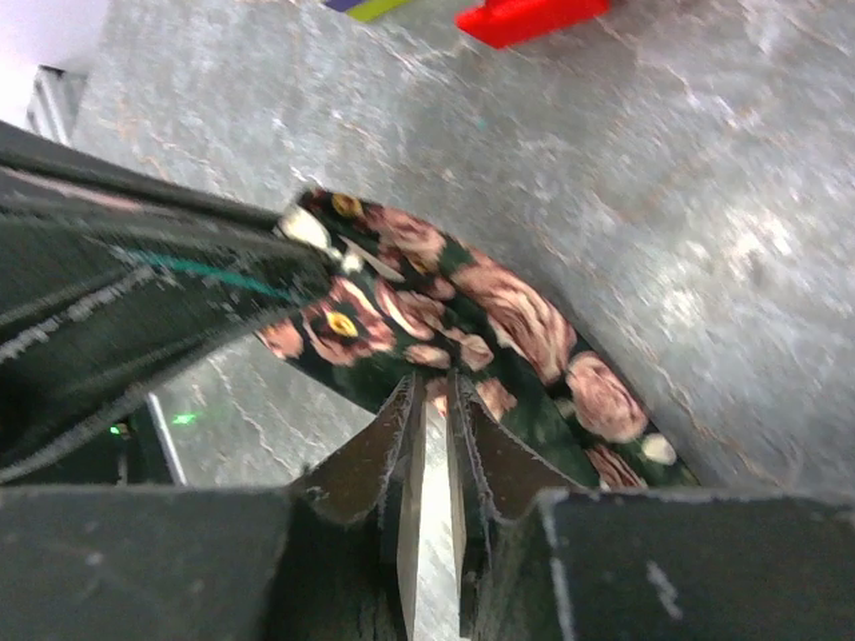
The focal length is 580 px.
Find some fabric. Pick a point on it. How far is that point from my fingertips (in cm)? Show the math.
Where the fingertips would meet: at (434, 387), depth ≈ 15.0 cm
Fabric: at (429, 310), depth ≈ 13.8 cm
Ahead = object depth − fingertip depth = 13.8 − 15.0 = -1.2 cm
Right of the fingertips ≈ -0.1 cm
Down from the fingertips ≈ -2.0 cm
Total distance = √(ahead² + right² + down²) = √((-1.2)² + (-0.1)² + (-2.0)²) = 2.3 cm
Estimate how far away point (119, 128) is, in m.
0.35
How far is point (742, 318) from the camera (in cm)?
12.6
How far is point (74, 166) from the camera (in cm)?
11.3
